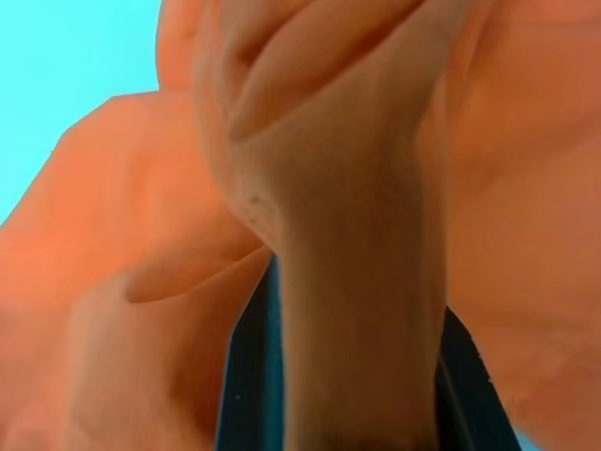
How far off is pixel (123, 209) from whoever took this picture (cm)? No need to be exact.
14 centimeters
please estimate depth for pixel (553, 92)
Use cm. No need to be exact.
14 centimeters
Camera-to-pixel (587, 38) range (cm)? No need to be exact.
15 centimeters
What's the depth to pixel (68, 60) (cm)? No need to be exact.
21 centimeters
Quick one: pixel (134, 85) or pixel (177, 32), which is farther out from the camera?
pixel (134, 85)
If I'm looking through this camera, how far away is pixel (149, 220) (cm)? No need to be exact.
14 centimeters
